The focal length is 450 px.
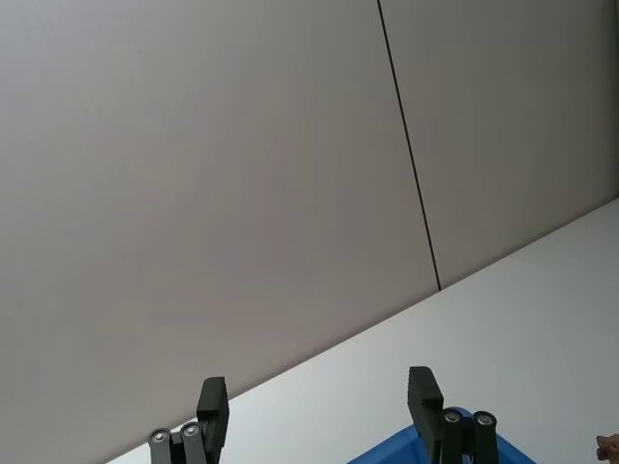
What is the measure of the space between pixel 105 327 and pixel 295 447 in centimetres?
24.6

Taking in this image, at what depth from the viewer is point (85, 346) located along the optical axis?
1.582 ft

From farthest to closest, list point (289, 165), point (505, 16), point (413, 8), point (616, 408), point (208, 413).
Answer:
point (505, 16), point (413, 8), point (289, 165), point (616, 408), point (208, 413)

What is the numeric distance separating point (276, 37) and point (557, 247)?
541 millimetres

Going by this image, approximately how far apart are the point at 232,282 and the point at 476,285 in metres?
0.370

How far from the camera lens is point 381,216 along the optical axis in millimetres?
625

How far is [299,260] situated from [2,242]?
332 mm

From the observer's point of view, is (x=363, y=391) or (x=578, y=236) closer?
(x=363, y=391)

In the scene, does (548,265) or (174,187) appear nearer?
(174,187)

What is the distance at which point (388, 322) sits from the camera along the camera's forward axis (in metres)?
0.641

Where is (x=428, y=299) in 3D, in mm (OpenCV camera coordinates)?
(178, 102, 672)

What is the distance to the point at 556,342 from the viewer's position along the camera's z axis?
513 millimetres

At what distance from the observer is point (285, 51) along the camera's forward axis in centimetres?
53.1

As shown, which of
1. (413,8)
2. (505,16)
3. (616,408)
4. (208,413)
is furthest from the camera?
(505,16)

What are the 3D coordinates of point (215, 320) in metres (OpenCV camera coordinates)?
(-0.116, 0.109, 0.544)

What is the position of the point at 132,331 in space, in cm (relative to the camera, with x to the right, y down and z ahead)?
(-20.3, 11.4, 50.2)

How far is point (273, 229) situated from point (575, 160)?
1.823ft

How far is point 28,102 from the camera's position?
426 millimetres

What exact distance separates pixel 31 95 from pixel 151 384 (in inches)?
13.46

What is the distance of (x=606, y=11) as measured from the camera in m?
0.740

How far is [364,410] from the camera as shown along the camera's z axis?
489 millimetres

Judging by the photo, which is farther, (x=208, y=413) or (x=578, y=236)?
(x=578, y=236)

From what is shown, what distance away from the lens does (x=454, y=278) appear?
704 mm
